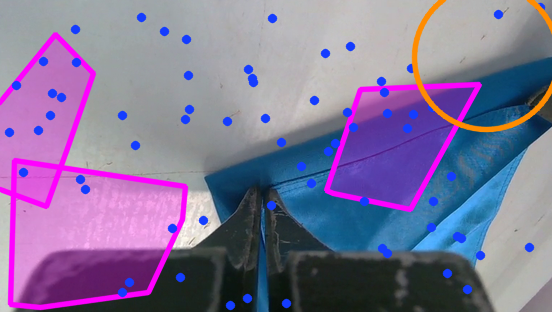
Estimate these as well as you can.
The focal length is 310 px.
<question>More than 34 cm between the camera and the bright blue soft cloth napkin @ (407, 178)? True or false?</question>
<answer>False</answer>
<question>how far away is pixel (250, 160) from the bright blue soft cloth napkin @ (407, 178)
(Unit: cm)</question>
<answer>10.4</answer>
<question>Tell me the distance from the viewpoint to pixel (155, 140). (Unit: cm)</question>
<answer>11.6</answer>
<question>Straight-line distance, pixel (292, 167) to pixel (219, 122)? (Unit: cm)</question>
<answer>4.4</answer>
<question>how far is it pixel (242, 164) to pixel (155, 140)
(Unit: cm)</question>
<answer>4.0</answer>
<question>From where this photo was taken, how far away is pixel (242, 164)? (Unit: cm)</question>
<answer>14.0</answer>
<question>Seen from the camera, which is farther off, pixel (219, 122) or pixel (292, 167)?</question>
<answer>pixel (292, 167)</answer>
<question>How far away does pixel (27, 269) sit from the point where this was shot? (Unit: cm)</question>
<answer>12.0</answer>
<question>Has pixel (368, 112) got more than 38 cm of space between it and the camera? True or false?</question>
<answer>False</answer>
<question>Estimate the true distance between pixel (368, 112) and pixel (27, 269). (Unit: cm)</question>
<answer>16.6</answer>
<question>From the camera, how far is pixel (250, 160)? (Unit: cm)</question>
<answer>14.1</answer>
